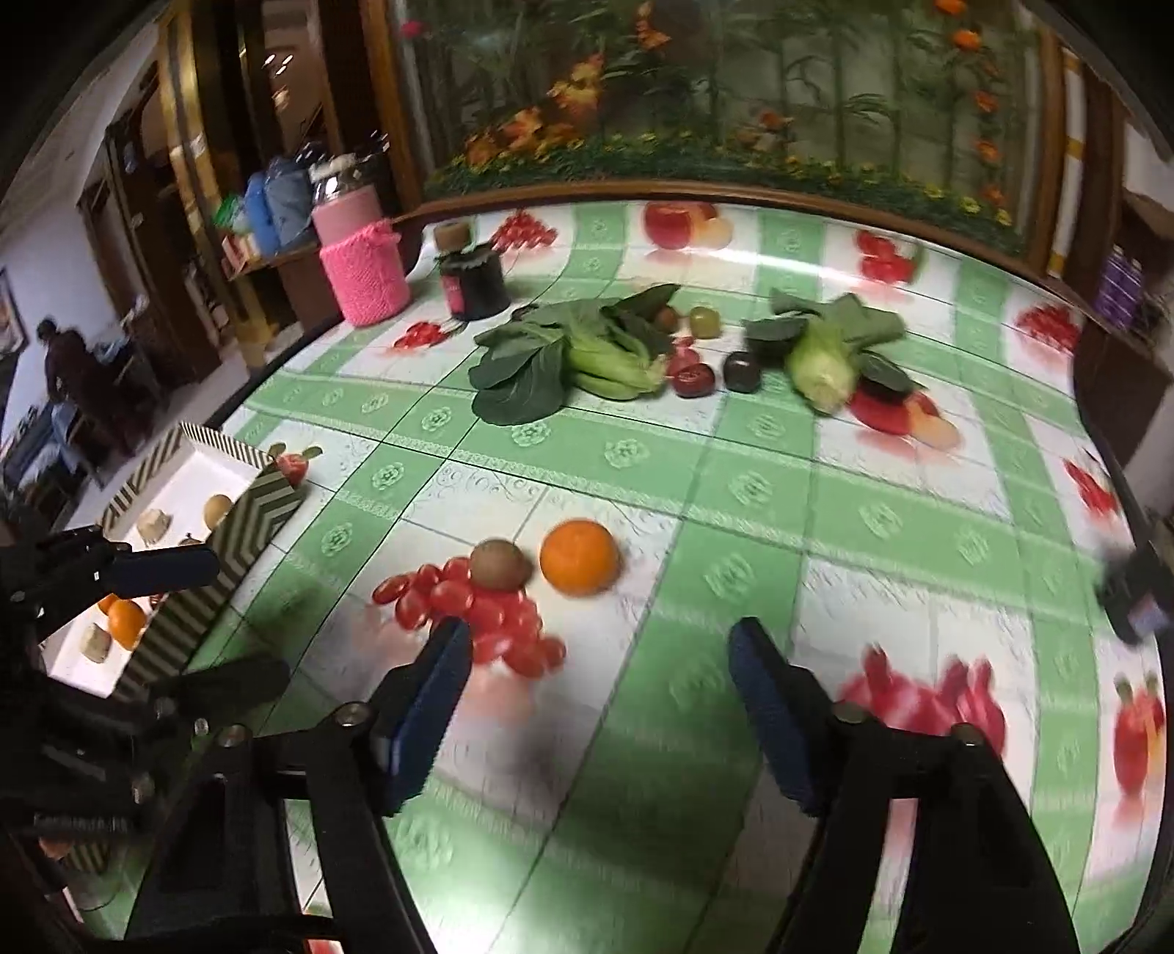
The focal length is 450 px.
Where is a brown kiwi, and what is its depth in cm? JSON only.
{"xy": [501, 563], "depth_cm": 17.6}
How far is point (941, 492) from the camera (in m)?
0.198
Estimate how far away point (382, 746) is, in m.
0.063
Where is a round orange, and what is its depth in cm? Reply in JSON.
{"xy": [579, 555], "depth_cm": 16.7}
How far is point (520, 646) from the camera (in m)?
0.168
